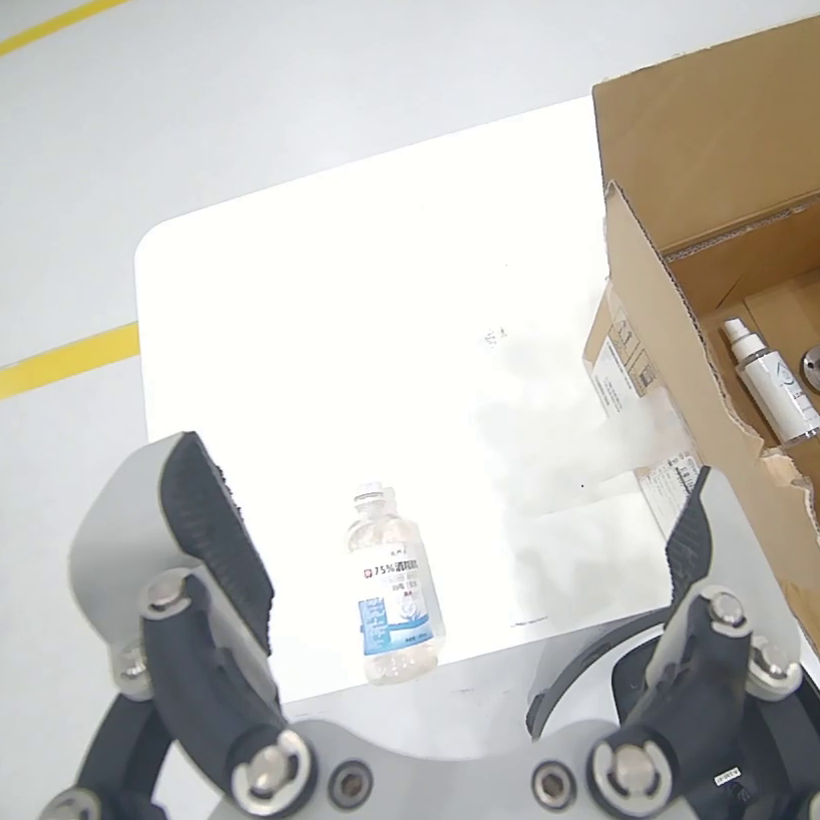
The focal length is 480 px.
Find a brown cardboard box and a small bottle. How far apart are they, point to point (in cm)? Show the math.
Brown cardboard box: pixel (785, 183), depth ~ 34.3 cm
Small bottle: pixel (781, 397), depth ~ 44.0 cm
Difference across the image ~ 16.1 cm
Depth difference = 44.0 - 34.3 = 9.7 cm
Straight-line distance = sqrt(difference across the image**2 + depth difference**2) = sqrt(16.1**2 + 9.7**2) = 18.8 cm
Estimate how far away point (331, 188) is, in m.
0.558
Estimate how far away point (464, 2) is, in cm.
129.1
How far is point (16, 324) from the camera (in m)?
1.219
